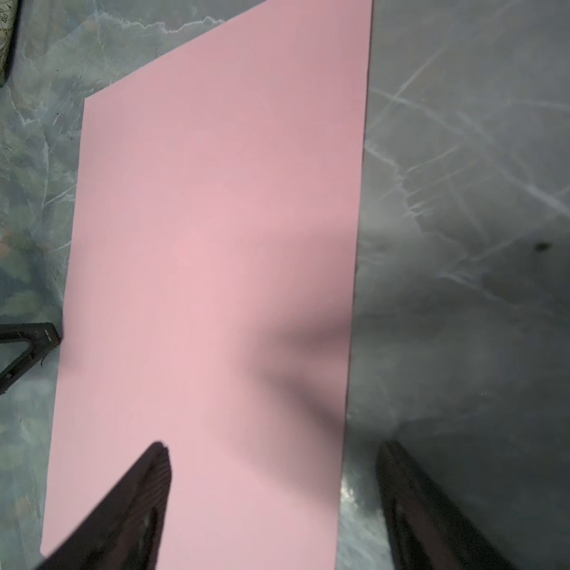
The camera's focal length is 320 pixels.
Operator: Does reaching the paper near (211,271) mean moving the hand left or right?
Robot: Measured against the claw, the paper near (211,271) lies left.
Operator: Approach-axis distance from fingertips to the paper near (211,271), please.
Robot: The approach depth from the fingertips to the paper near (211,271) is about 6.6 centimetres.
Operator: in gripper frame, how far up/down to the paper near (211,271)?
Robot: The up/down move of the end effector in its own frame that lines it up with the paper near (211,271) is 2.6 centimetres up.
